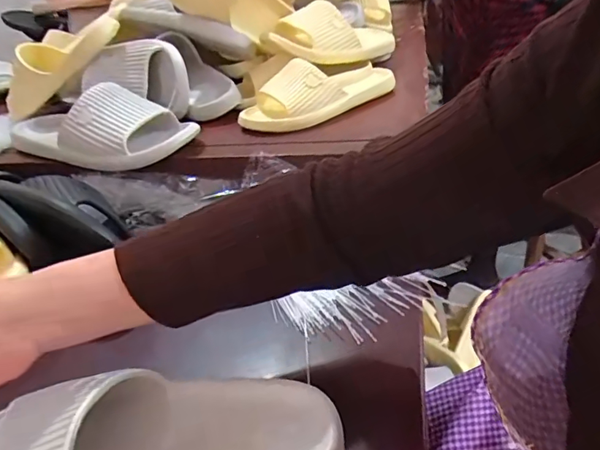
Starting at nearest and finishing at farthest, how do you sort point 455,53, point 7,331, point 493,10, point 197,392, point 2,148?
point 7,331, point 197,392, point 2,148, point 493,10, point 455,53

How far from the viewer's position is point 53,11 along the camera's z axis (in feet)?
3.61

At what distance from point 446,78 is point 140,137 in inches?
33.91

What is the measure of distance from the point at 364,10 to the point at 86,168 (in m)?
0.58

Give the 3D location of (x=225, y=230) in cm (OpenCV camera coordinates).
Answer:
(-5.2, 0.4, 33.5)

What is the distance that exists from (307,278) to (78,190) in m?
0.29

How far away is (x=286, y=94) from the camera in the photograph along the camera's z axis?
630mm

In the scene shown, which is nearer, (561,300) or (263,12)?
(561,300)

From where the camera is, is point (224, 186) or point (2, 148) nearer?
point (224, 186)

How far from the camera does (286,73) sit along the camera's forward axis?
0.65 m

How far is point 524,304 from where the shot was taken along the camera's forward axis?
289 mm

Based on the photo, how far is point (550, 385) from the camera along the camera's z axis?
0.33 meters

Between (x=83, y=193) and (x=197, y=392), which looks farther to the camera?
(x=83, y=193)

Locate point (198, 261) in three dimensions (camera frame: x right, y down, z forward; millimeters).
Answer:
(-71, 26, 338)

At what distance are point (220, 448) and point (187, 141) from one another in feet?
1.27

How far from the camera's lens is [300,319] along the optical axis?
443 mm

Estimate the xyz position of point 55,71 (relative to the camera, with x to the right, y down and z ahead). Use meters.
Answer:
(-0.371, -0.234, 0.755)

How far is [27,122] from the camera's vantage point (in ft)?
2.34

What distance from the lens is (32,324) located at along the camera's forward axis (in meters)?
0.32

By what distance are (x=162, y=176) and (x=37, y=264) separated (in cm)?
16.9

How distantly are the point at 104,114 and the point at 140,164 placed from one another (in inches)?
3.13

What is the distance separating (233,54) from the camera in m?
0.76

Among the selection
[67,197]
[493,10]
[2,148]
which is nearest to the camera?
[67,197]
